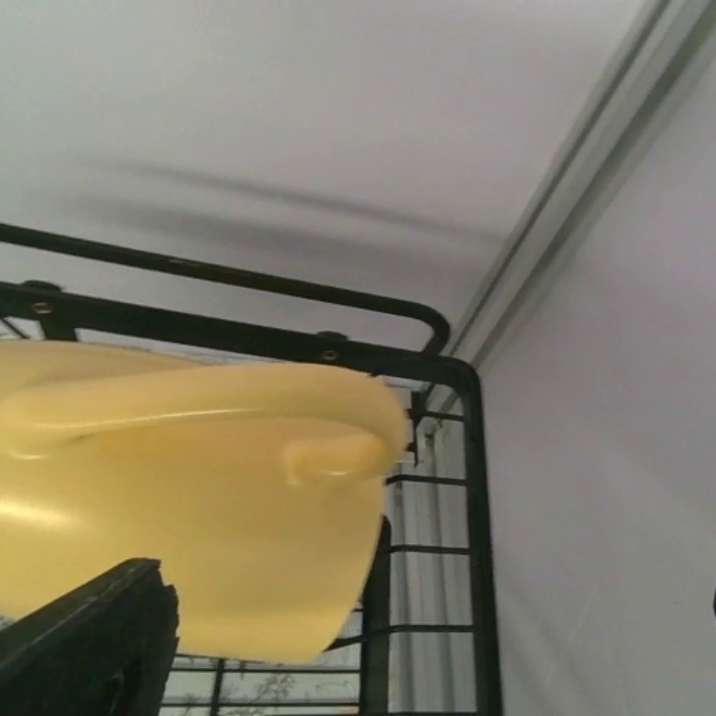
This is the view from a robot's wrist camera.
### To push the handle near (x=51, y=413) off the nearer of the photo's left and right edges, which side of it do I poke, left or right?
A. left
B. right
B. right

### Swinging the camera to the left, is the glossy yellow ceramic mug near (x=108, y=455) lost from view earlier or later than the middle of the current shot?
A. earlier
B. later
B. later

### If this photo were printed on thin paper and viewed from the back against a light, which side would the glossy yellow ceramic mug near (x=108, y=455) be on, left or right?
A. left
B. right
B. right

